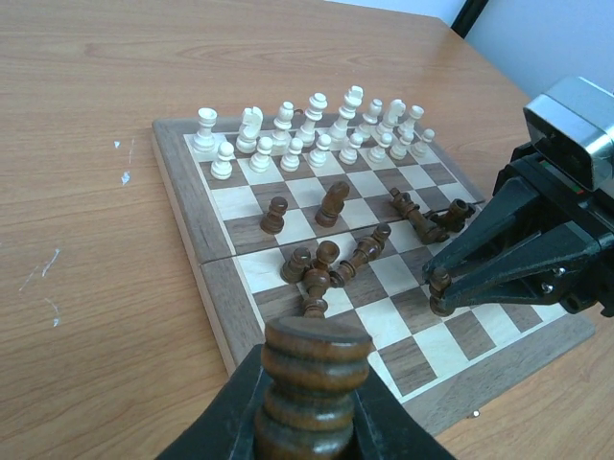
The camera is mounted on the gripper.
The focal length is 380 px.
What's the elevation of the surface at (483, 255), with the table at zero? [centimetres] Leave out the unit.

7.4

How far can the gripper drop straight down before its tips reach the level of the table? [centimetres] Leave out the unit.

13.8

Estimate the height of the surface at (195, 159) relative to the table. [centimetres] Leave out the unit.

2.5

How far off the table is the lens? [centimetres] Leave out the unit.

23.0

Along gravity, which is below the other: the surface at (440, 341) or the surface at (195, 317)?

surface at (195, 317)

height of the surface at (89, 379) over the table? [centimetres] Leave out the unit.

0.0

